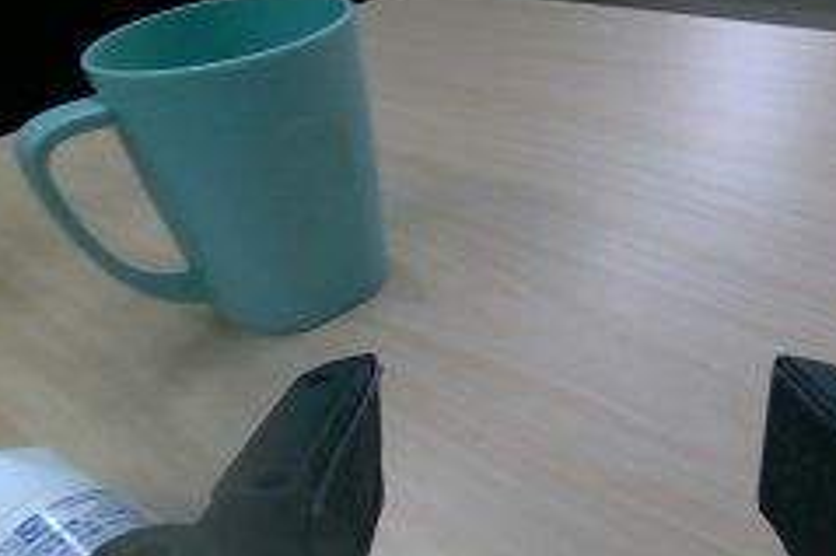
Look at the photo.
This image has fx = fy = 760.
the mug depth value (cm) = 21.9
the mug measured width (cm) = 10.6
